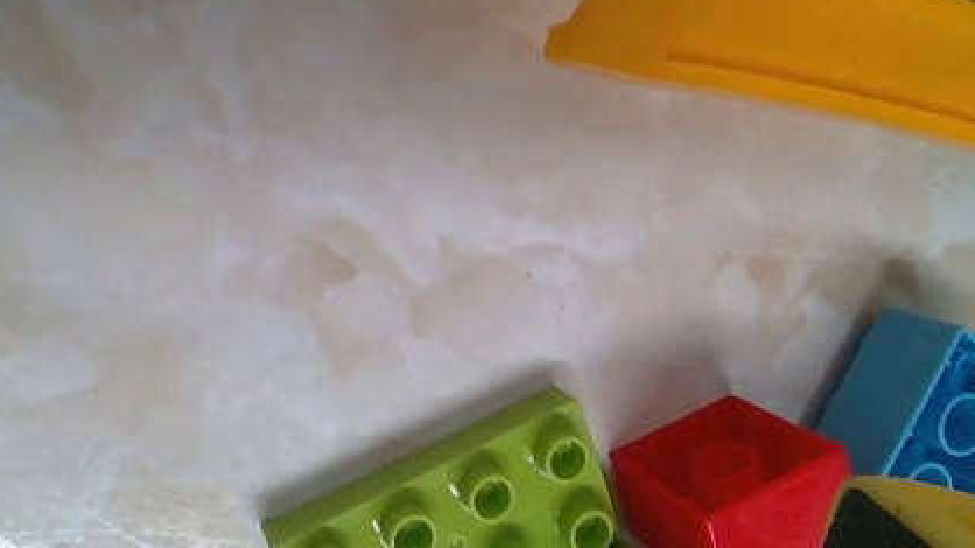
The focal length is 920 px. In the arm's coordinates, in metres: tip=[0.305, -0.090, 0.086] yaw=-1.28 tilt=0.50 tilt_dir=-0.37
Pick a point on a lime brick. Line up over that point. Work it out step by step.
Lime brick: pixel (449, 525)
Going straight down, the gripper lands at: (238, 347)
Error right in the picture ~ 0.037 m
Error up in the picture ~ -0.033 m
Picture right, in the arm's axes = (cos(yaw), sin(yaw)) = (cos(-1.28), sin(-1.28)) = (0.287, -0.958)
Picture up, in the arm's axes = (-sin(yaw), cos(yaw)) = (0.958, 0.287)
Move = error right * picture right + error up * picture up = 0.037 * (0.287, -0.958) + (-0.033) * (0.958, 0.287) = (-0.021, -0.045) m
Goal = tip + move = (0.305, -0.090) + (-0.021, -0.045) = (0.284, -0.135) m
Length of the move = sqrt((-0.021)**2 + (-0.045)**2) = 0.050 m
Lined up to begin with (within 0.02 m)? 0.050 >= 0.02, so no
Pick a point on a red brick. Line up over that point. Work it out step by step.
Red brick: pixel (728, 497)
Going straight down, the gripper lands at: (238, 347)
Error right in the picture ~ 0.082 m
Error up in the picture ~ -0.026 m
Picture right, in the arm's axes = (cos(yaw), sin(yaw)) = (cos(-1.28), sin(-1.28)) = (0.287, -0.958)
Picture up, in the arm's axes = (-sin(yaw), cos(yaw)) = (0.958, 0.287)
Move = error right * picture right + error up * picture up = 0.082 * (0.287, -0.958) + (-0.026) * (0.958, 0.287) = (-0.001, -0.086) m
Goal = tip + move = (0.305, -0.090) + (-0.001, -0.086) = (0.304, -0.176) m
Length of the move = sqrt((-0.001)**2 + (-0.086)**2) = 0.086 m
Lined up to begin with (within 0.02 m)? 0.086 >= 0.02, so no
